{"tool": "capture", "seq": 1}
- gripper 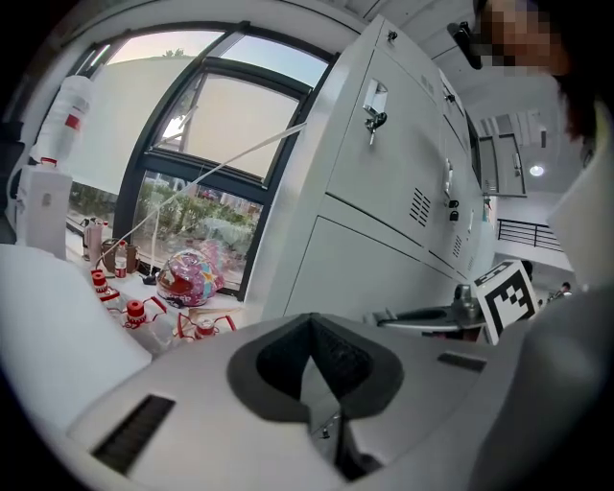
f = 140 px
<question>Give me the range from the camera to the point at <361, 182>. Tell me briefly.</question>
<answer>Somewhere near 193 mm.</answer>
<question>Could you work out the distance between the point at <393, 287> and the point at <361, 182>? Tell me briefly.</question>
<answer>Around 206 mm.</answer>
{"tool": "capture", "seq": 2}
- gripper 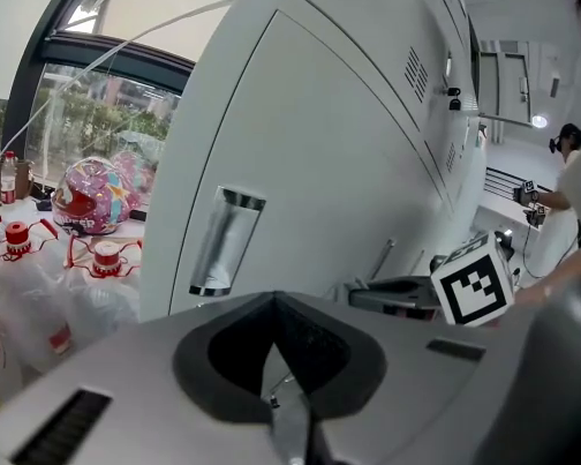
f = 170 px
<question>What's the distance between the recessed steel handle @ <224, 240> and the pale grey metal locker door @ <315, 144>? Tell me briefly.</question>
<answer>Best guess: 115 mm.</answer>
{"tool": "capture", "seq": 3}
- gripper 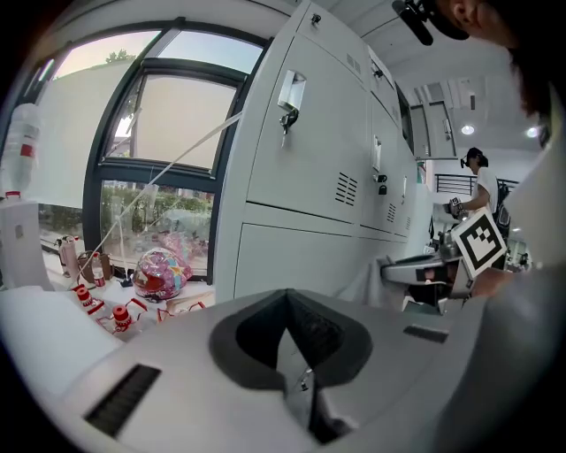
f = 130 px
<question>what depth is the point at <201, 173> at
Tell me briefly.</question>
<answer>About 703 mm.</answer>
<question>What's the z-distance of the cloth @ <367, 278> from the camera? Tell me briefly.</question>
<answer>Approximately 202 mm.</answer>
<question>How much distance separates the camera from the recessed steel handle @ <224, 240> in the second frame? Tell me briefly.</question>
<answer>Somewhere near 140 mm.</answer>
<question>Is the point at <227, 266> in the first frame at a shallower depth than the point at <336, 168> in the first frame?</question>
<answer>No.</answer>
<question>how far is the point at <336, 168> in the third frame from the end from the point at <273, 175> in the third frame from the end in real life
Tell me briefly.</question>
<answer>It comes to 731 mm.</answer>
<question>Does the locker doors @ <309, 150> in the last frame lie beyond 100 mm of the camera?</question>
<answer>Yes.</answer>
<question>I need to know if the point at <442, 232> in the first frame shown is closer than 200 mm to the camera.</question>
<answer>No.</answer>
